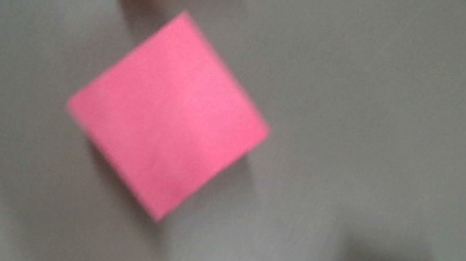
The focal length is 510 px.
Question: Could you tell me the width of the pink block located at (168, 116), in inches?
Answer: A grasp on the pink block located at (168, 116) requires a jaw opening of about 2.4 in.

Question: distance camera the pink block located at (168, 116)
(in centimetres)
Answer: The distance between the lens and the pink block located at (168, 116) is 20.7 cm.

